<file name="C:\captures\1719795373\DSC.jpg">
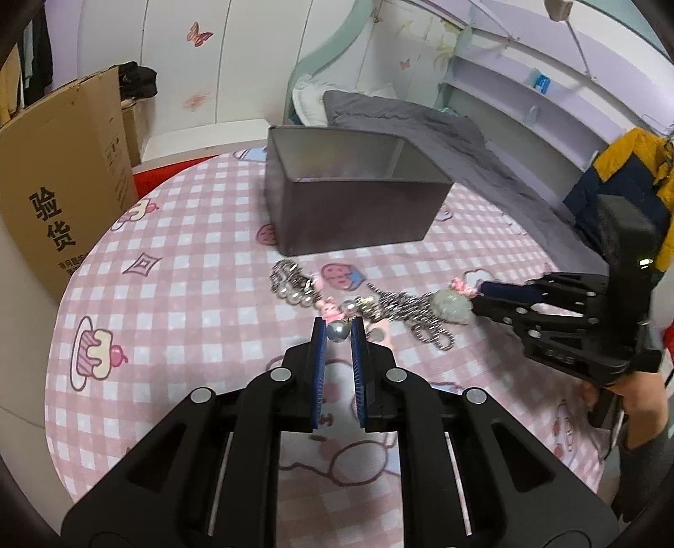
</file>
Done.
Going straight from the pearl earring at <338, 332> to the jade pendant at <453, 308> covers 10.5 cm.
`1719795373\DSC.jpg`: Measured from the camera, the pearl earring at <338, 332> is 12.7 cm away.
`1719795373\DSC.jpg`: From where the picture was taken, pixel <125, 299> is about 13.2 cm away.
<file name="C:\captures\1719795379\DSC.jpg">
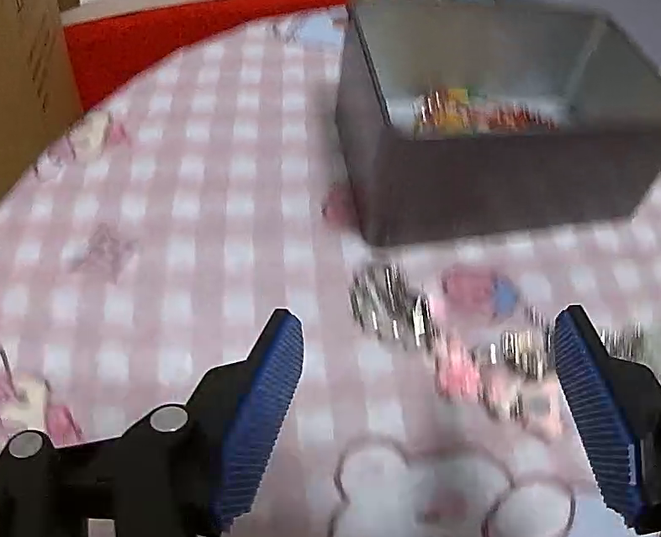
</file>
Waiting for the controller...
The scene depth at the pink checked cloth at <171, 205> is 21.8 cm.
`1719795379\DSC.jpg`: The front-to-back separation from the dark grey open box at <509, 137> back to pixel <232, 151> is 7.4 cm.
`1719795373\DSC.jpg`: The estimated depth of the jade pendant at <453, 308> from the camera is 18.5 cm.
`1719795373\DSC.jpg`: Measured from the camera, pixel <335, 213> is 17.5 cm away.
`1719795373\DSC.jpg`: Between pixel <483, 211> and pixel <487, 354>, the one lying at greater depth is pixel <483, 211>.
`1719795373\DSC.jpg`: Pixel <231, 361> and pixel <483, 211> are 34.9 cm apart.
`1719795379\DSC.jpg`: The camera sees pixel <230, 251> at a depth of 20.7 cm.
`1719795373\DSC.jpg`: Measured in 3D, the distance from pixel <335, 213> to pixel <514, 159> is 166.0 cm.
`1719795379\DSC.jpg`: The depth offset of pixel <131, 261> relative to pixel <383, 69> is -4.0 cm.
